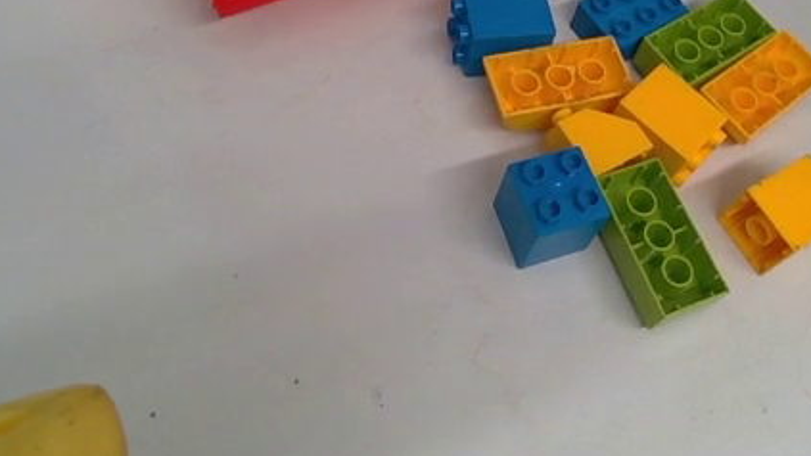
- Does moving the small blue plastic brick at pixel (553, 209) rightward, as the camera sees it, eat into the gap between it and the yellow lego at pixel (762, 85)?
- Yes
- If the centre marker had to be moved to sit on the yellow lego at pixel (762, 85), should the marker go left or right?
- Right
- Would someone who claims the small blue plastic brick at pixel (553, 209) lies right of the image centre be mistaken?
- No
